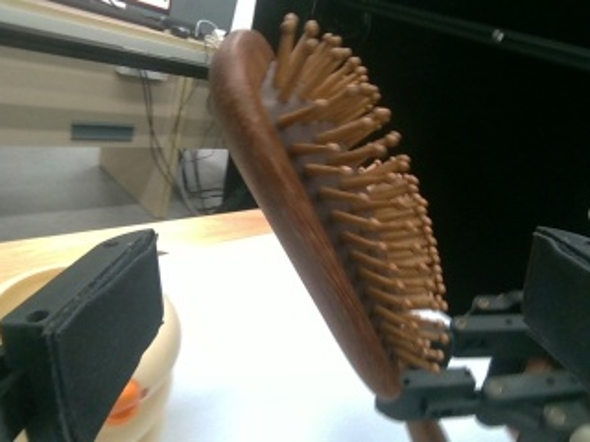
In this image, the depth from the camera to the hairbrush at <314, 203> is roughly 11.0cm.
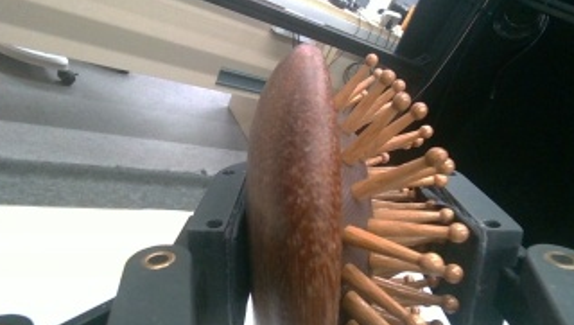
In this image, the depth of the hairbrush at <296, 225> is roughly 6.8cm.
